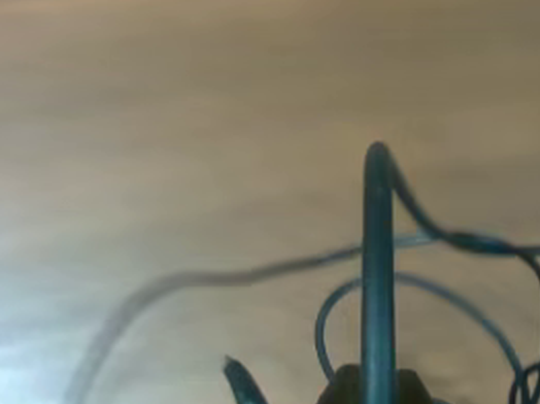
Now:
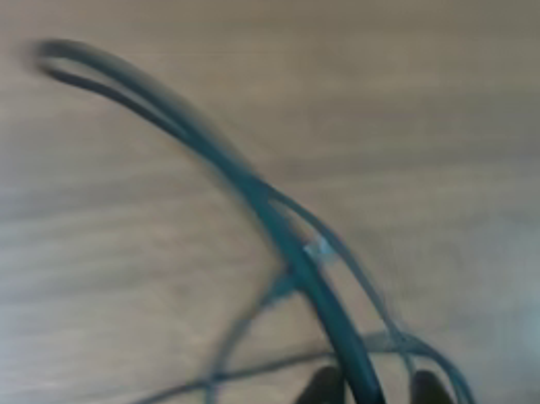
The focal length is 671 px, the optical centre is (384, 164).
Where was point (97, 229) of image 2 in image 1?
[218, 313]
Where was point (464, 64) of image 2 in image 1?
out of view
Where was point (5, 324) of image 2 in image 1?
[142, 403]
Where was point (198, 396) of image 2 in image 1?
out of view
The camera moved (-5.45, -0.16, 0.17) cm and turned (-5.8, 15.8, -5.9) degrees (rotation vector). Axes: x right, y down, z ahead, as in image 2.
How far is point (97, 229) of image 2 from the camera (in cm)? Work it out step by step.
Same point in image 1: (218, 313)
Lens distortion: small
With the camera's turn undone = (218, 313) rotated by (5.8, -15.8, 5.9) degrees = (-7, 226)
Shift in x = -7 − 97 = -104 px
Pixels from centre = -7 − 384 = -391 px
Depth = (focal length × move right − pixels from centre × move ahead) ÷ shift = (671 × (-5.45) − (-391) × 0.17) ÷ (-104) = (-3656.95 − (-66.47)) ÷ (-104) = -3590.48 ÷ (-104) = 34.5 cm
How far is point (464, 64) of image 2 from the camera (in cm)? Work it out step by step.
Same point in image 1: out of view, so can't triangulate
Depth ≈ 46.0 cm
